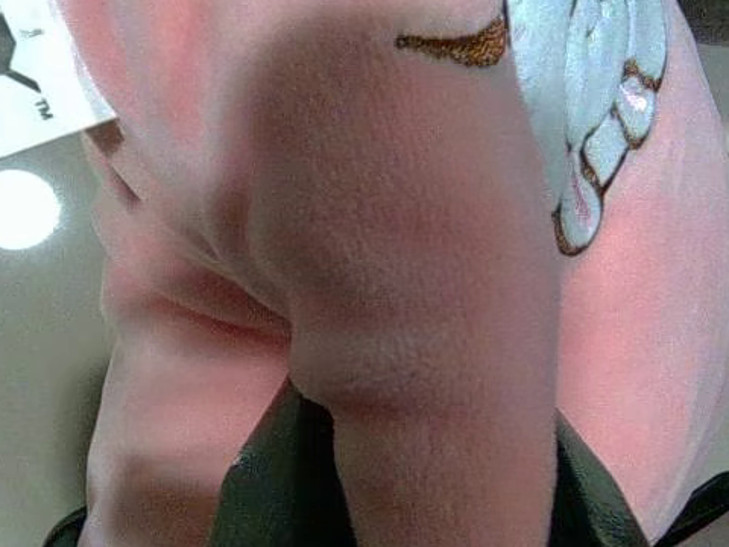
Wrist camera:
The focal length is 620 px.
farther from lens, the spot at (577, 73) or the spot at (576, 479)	the spot at (577, 73)
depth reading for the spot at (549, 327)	6.3 cm
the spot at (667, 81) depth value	13.8 cm
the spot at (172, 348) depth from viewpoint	11.5 cm
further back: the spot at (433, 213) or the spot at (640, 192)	the spot at (640, 192)
